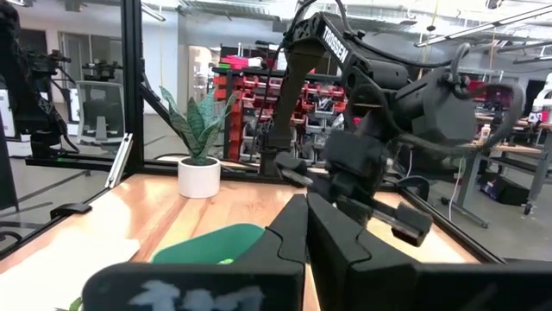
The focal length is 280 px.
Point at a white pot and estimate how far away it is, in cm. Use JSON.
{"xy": [198, 177], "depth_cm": 61.8}
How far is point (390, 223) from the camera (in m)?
0.289
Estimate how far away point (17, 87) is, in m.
0.642
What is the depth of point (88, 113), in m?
3.047
